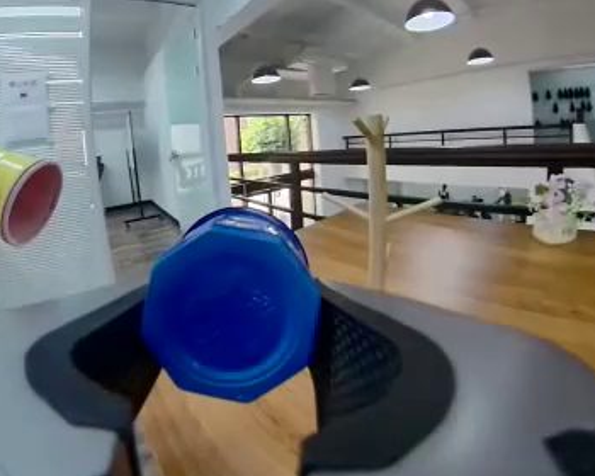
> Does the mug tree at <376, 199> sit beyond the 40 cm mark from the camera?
no
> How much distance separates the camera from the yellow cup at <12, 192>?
10.6 cm
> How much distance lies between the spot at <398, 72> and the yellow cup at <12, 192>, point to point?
800.1 cm
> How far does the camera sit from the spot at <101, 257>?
157.4 cm
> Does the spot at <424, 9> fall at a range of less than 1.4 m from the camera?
no
